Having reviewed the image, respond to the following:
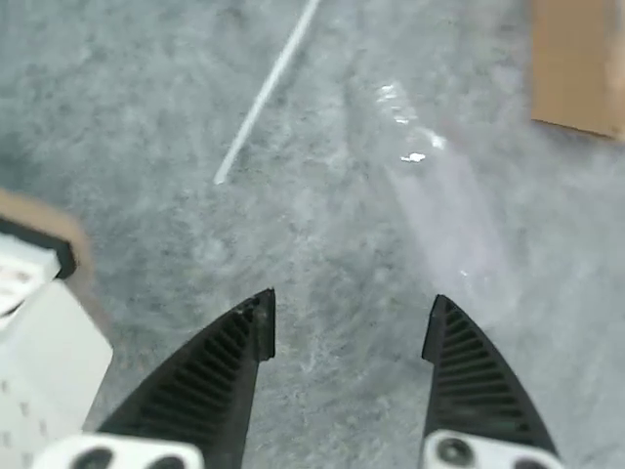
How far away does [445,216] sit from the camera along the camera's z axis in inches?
8.95

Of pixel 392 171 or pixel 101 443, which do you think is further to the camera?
pixel 392 171

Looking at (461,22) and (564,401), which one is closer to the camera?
(461,22)

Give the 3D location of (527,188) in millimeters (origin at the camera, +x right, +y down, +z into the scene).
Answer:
(108, -25, 233)

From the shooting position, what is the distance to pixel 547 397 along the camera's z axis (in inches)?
11.31

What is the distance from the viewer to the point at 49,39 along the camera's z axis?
0.542ft

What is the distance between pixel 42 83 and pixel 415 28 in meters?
0.15

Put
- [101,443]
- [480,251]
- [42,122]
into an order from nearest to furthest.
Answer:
[101,443] < [42,122] < [480,251]

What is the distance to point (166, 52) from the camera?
0.575 feet

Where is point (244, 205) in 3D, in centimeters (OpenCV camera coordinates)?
(-3.5, -1.4, 20.2)

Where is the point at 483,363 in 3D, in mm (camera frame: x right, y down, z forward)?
(36, 29, 99)

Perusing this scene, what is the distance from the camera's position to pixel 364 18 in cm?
18.8

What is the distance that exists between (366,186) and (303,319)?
77 millimetres

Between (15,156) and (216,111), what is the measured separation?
0.267 ft

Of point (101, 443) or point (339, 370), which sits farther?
point (339, 370)

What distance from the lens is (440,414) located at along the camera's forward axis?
3.41 inches

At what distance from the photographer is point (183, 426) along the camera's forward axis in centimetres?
8.5

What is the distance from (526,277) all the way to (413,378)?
87 mm

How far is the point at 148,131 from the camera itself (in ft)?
0.60

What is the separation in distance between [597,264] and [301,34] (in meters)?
0.21

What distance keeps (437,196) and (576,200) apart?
0.08 m

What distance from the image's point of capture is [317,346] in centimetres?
23.6

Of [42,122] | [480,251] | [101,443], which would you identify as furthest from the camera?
[480,251]
